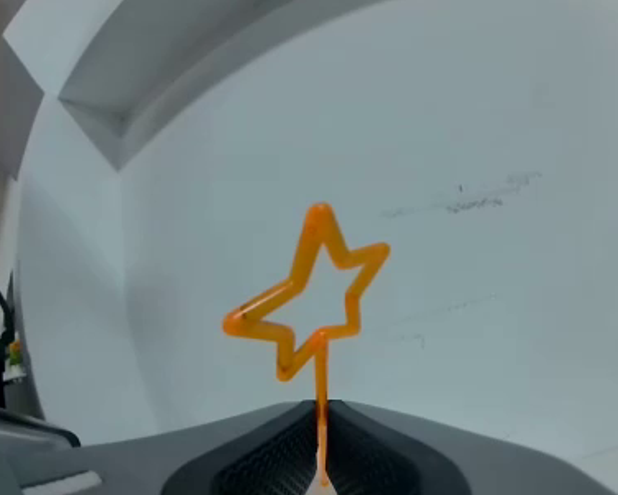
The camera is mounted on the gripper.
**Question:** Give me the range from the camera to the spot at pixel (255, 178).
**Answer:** 30.4 cm

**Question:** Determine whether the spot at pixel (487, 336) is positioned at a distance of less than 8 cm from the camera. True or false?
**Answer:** false

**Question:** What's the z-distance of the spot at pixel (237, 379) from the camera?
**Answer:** 29.7 cm

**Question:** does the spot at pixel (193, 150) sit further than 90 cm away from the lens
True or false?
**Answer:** false

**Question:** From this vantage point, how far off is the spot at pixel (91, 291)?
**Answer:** 37.0 cm

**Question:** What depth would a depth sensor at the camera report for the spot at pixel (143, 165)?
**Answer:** 42.5 cm

